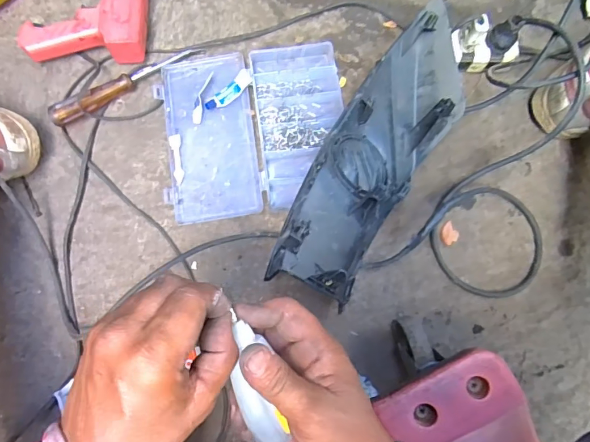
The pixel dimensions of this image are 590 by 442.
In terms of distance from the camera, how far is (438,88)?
21.04 inches

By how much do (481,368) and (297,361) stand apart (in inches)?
7.91

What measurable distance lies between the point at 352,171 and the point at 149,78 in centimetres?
29.1

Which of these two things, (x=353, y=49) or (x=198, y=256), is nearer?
(x=198, y=256)

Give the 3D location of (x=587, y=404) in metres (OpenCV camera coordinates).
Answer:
(0.313, 0.199, 0.514)

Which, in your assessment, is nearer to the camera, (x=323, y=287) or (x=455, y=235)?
(x=323, y=287)

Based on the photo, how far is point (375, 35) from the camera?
0.597 meters

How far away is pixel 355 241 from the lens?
19.16 inches

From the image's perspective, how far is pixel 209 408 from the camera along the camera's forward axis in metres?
0.251

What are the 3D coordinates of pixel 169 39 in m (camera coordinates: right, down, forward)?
(-0.168, -0.243, 0.558)

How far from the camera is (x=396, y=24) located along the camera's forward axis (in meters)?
0.602

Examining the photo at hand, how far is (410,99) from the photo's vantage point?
0.544 metres

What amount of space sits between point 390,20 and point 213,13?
24.0cm

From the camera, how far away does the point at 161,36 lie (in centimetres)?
55.8

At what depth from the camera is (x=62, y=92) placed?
53.0 cm

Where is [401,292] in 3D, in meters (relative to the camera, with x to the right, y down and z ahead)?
(0.122, 0.082, 0.522)

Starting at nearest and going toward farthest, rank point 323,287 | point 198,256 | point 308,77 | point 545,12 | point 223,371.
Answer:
point 223,371 < point 323,287 < point 198,256 < point 308,77 < point 545,12

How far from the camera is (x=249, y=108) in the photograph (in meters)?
0.530

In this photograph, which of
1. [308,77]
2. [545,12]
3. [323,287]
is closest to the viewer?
[323,287]

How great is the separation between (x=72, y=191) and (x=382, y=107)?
39.0 centimetres

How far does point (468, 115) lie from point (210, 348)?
46.6 cm

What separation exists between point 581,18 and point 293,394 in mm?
648

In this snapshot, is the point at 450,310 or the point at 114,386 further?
the point at 450,310
